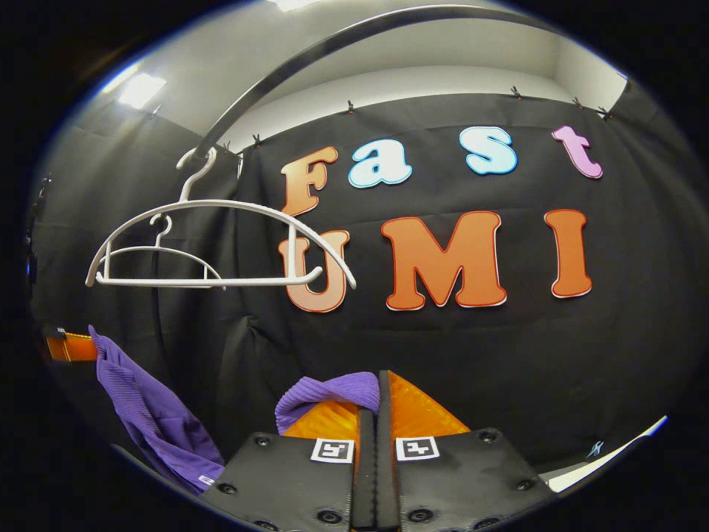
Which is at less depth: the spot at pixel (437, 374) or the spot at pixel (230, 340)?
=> the spot at pixel (437, 374)
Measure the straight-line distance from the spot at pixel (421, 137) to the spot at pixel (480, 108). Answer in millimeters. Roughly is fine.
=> 336 mm
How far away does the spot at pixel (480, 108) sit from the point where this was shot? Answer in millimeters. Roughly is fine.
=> 670 mm
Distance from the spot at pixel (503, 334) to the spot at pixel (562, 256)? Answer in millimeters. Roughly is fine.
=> 326 mm
